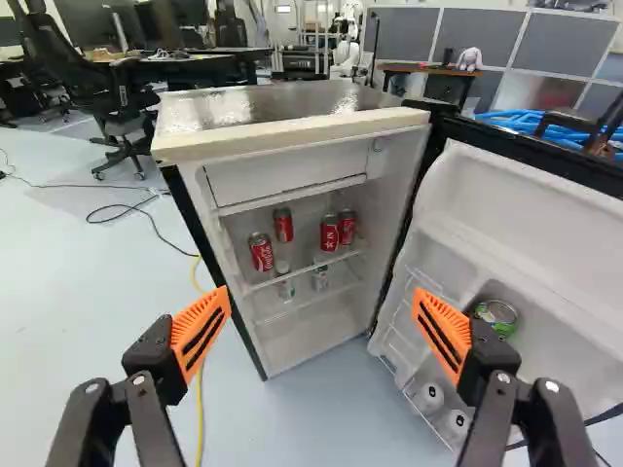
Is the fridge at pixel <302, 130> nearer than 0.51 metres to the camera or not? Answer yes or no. Yes
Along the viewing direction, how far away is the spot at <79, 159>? 2.211 metres
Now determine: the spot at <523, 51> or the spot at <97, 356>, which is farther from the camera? The spot at <523, 51>
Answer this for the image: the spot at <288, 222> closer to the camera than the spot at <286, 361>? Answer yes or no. Yes
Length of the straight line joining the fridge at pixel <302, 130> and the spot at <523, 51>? 3.627 metres
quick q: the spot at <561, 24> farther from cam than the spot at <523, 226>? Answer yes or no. Yes
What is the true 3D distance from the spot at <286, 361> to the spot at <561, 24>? 3.966 metres
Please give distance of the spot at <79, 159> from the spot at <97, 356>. 2.408 metres
